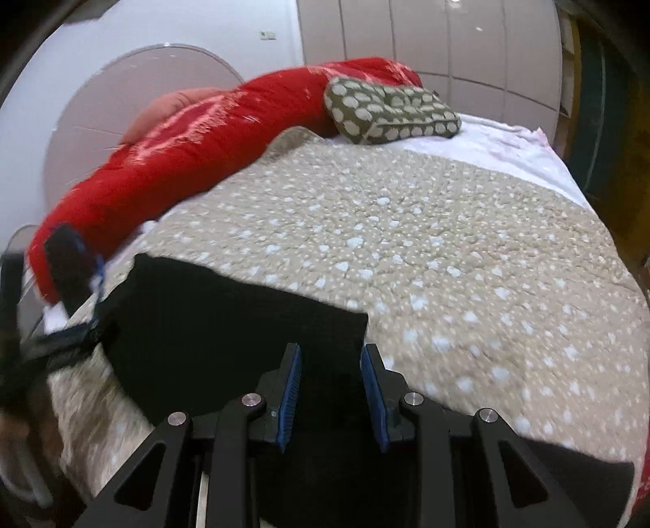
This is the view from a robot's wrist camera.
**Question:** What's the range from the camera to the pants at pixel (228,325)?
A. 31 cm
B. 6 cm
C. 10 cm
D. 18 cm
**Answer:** D.

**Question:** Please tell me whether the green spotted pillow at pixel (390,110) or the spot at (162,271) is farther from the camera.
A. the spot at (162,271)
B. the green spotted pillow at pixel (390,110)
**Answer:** B.

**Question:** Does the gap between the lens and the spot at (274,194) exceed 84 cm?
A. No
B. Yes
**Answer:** A.

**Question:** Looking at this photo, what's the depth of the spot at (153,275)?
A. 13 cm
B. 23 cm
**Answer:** B.

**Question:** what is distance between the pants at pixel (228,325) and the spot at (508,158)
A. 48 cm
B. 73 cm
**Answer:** B.

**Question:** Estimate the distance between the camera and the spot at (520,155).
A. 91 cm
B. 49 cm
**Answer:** B.

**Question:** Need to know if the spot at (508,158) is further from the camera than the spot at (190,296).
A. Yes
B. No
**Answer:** A.

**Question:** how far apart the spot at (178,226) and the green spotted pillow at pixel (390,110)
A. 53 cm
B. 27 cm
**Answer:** A.

